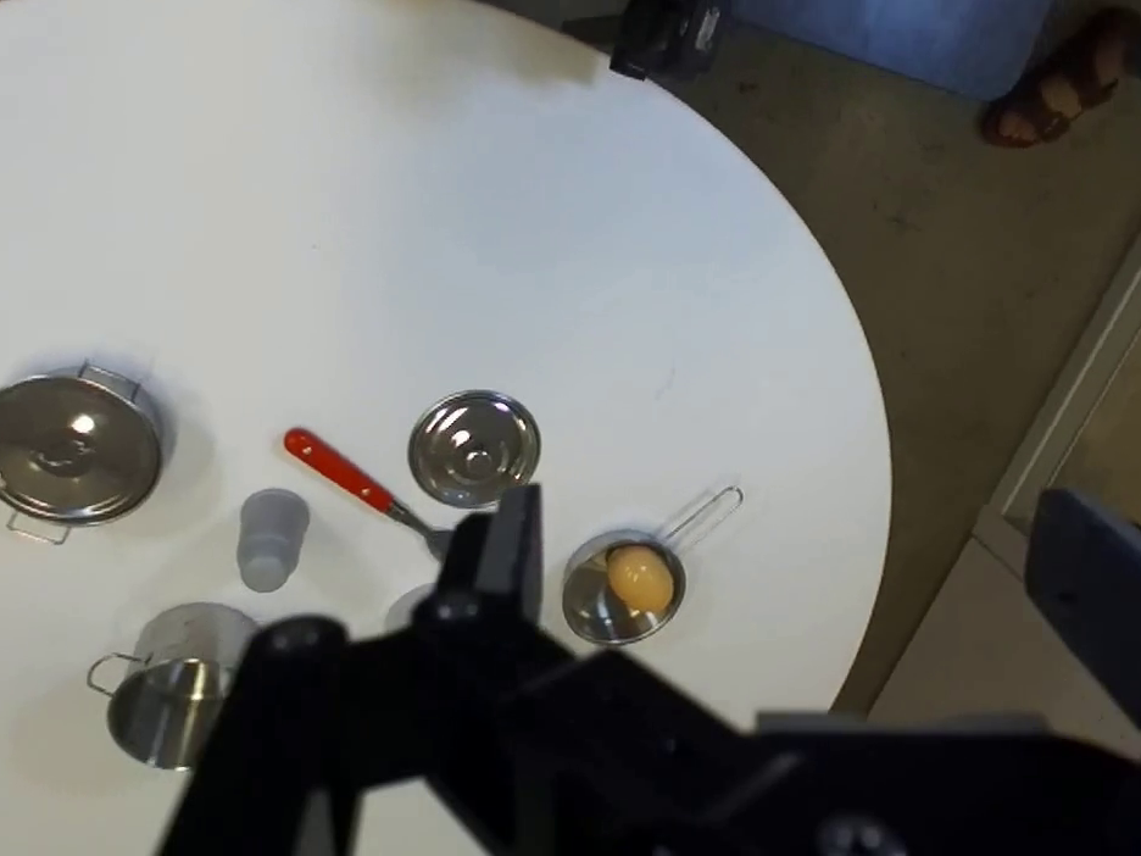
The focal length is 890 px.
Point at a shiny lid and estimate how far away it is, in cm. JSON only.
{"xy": [474, 439], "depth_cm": 62.2}
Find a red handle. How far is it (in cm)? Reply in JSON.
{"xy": [312, 451], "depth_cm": 60.1}
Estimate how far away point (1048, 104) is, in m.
1.378
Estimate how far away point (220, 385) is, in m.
0.580
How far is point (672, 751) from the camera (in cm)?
8.4
